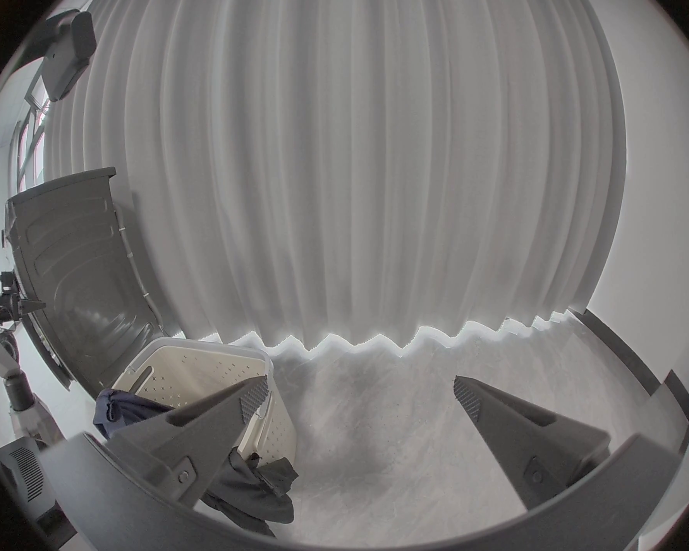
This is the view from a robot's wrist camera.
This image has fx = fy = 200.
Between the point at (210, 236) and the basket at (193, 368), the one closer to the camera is the basket at (193, 368).
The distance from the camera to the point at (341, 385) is 670 millimeters.
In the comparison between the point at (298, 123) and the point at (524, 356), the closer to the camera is the point at (298, 123).
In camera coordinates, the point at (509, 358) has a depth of 669 millimeters.
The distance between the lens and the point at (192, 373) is 455 millimeters.
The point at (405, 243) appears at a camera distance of 632 millimeters.
